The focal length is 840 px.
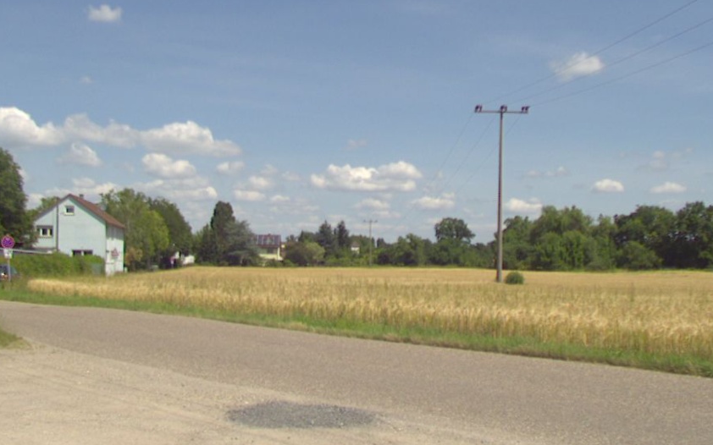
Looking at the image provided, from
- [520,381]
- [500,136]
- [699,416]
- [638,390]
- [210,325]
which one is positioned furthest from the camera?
[500,136]

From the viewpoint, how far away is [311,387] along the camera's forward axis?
30.7 ft

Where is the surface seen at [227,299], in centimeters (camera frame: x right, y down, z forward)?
(-341, 197, 2200)

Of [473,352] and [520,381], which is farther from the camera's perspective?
[473,352]

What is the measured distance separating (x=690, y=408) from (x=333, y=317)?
1080 cm

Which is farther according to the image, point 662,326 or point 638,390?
point 662,326

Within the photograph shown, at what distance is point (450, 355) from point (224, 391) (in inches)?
166

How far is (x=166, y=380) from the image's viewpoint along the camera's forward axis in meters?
10.0

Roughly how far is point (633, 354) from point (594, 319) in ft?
6.79

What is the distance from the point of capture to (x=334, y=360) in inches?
457

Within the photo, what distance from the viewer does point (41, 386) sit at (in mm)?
9712

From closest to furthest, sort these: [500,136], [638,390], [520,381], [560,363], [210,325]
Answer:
[638,390] < [520,381] < [560,363] < [210,325] < [500,136]

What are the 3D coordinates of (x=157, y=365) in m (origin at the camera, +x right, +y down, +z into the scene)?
(-2.69, 1.88, 11.21)

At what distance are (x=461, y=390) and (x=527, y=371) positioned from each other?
6.29 ft

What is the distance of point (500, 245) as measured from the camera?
6108 cm

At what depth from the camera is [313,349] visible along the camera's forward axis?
507 inches

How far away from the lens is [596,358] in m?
11.8

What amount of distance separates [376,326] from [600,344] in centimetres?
473

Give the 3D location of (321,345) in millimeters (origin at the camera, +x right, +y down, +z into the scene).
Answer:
(-571, 1940, 13540)

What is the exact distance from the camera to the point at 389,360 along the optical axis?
1154 cm

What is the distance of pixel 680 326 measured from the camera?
12760 mm

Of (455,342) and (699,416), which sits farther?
(455,342)

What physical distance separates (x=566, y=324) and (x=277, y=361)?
5.27m
